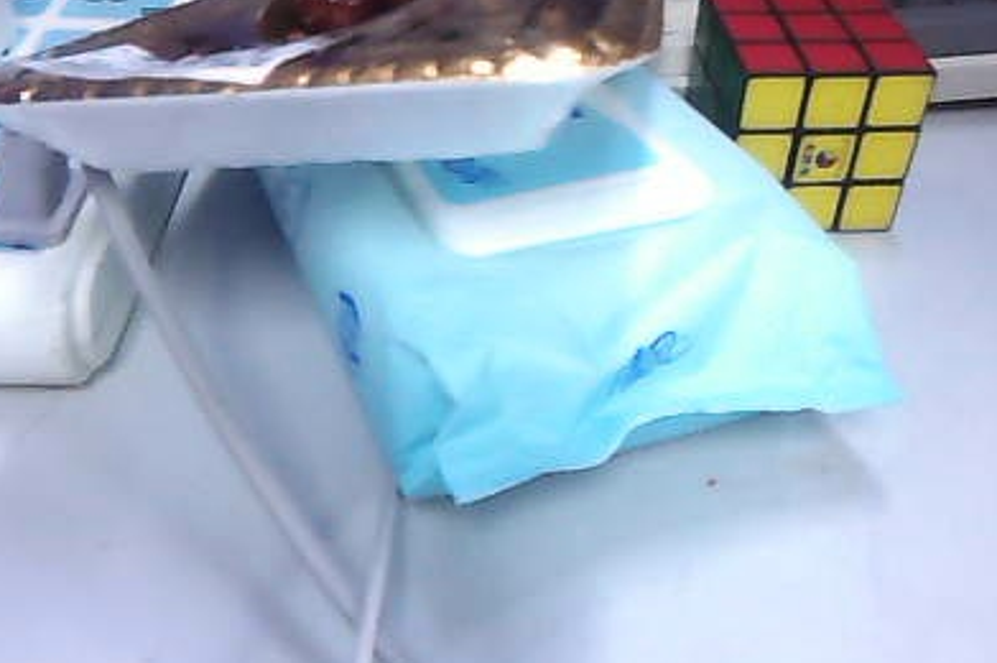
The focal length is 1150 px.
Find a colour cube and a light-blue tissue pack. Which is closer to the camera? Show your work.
Colour cube: pixel (812, 77), depth: about 31.7 cm
Light-blue tissue pack: pixel (511, 368), depth: about 24.5 cm
Depths: 24.5 < 31.7
Answer: light-blue tissue pack
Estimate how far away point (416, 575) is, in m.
0.251
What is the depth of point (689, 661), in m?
0.236
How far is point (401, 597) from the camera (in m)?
0.246
